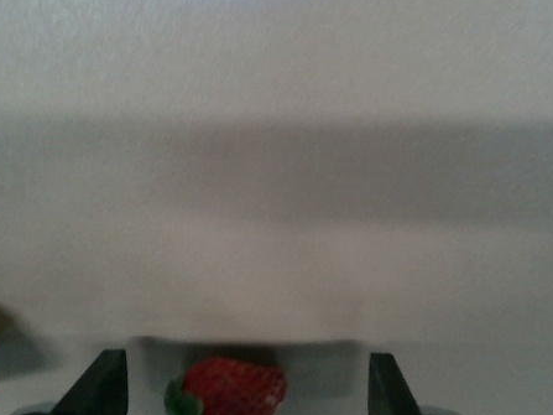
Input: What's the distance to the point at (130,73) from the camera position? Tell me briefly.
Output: That's 135 mm.
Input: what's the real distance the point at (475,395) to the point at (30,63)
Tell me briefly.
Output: They're about 173 mm apart.
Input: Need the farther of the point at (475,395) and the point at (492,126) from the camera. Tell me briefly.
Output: The point at (475,395) is further.
